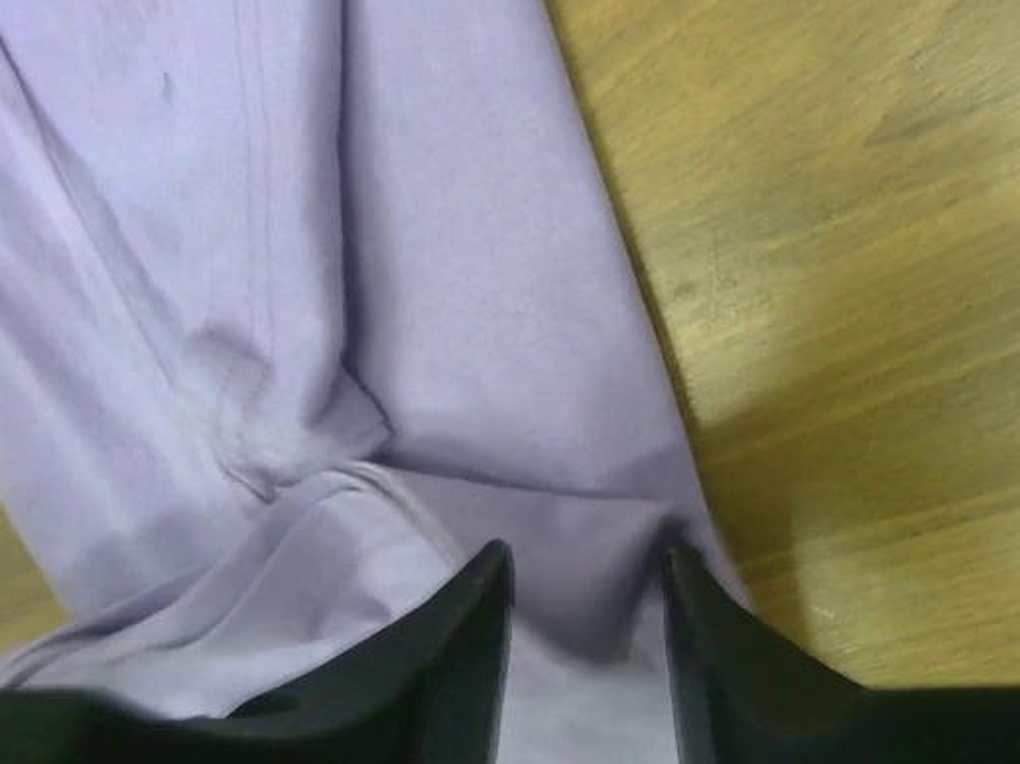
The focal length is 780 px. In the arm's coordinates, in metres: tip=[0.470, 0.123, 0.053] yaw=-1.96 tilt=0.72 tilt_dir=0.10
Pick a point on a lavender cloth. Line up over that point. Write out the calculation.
Lavender cloth: at (302, 239)
Where the gripper would land: (615, 531)
Error right in the picture ≈ -0.077 m
Error up in the picture ≈ 0.060 m
Picture right, in the arm's axes = (cos(yaw), sin(yaw)) = (cos(-1.96), sin(-1.96)) = (-0.379, -0.925)
Picture up, in the arm's axes = (-sin(yaw), cos(yaw)) = (0.925, -0.379)
Move = error right · picture right + error up · picture up = -0.077 · (-0.379, -0.925) + 0.060 · (0.925, -0.379) = (0.085, 0.048) m
Goal = tip + move = (0.470, 0.123) + (0.085, 0.048) = (0.555, 0.171) m
Distance to move = √(0.085² + 0.048²) = 0.098 m
Lined up to begin with (within 0.02 m)? 0.098 ≥ 0.02, so no
